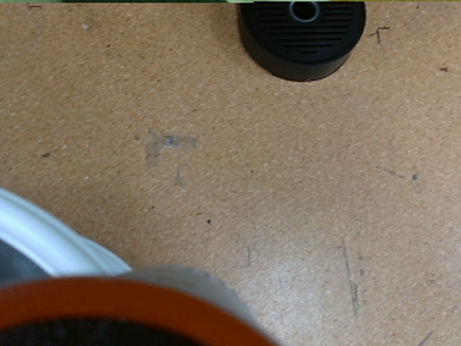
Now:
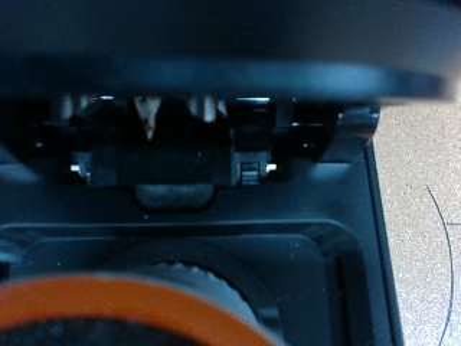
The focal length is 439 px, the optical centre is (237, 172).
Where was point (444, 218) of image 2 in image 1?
out of view
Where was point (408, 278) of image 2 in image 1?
out of view
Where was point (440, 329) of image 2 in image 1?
out of view
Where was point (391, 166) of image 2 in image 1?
out of view
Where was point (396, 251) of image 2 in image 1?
out of view
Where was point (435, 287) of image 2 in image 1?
out of view
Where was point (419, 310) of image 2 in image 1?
out of view
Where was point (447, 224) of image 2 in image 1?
out of view
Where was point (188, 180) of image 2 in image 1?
out of view
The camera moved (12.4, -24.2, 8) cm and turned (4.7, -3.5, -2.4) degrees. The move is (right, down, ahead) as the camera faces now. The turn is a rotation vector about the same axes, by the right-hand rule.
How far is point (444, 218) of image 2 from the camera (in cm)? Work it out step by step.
Match in image 1: out of view, so can't triangulate
Depth ≈ 41.3 cm
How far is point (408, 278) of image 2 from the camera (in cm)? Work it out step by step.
Match in image 1: out of view, so can't triangulate
Depth ≈ 39.2 cm
